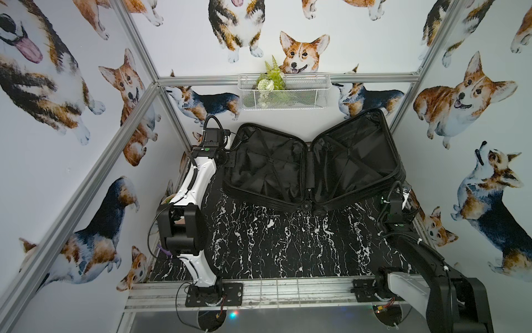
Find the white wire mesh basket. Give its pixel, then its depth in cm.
(254, 95), 87.6 cm
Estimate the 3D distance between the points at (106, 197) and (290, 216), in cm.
67.8
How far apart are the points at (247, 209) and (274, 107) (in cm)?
48.5
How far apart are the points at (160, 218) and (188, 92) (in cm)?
73.5
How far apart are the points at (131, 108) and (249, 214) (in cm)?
63.7
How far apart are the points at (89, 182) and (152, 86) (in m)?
0.52
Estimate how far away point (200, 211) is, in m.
0.49
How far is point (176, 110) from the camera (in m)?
1.08
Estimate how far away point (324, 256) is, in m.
0.84
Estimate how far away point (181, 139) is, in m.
1.19
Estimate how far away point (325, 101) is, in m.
0.98
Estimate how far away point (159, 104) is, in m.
1.00
